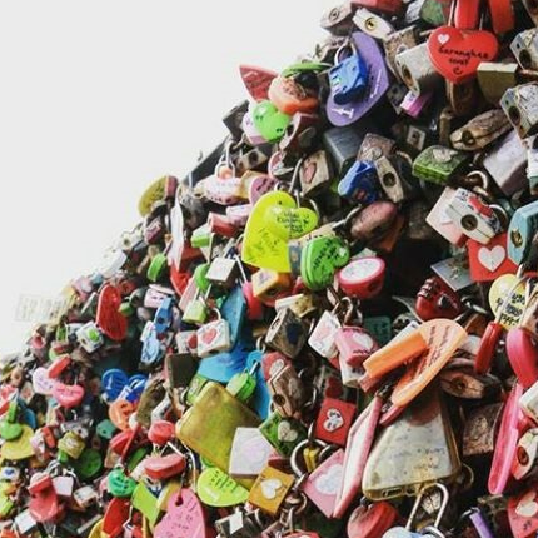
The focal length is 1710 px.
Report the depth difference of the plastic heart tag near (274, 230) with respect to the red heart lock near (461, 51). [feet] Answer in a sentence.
The camera's distance to the plastic heart tag near (274, 230) is greater than its distance to the red heart lock near (461, 51) by 0.9 feet.

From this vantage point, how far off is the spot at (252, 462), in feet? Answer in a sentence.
In camera coordinates, the spot at (252, 462) has a depth of 5.0 feet.

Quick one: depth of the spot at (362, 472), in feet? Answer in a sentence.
Relative to the camera, the spot at (362, 472) sits at a depth of 4.2 feet.

